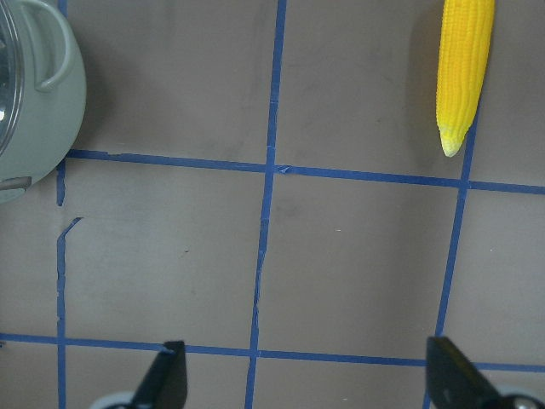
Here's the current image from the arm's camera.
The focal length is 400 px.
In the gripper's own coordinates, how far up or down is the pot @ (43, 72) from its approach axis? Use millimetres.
Up: 151 millimetres
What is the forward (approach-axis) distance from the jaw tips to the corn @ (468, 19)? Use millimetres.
272 millimetres
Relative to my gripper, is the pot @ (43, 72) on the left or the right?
Left
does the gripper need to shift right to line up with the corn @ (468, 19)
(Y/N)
Y
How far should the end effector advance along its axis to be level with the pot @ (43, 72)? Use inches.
7.2 inches
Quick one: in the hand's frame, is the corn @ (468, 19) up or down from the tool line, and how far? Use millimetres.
Up: 223 millimetres
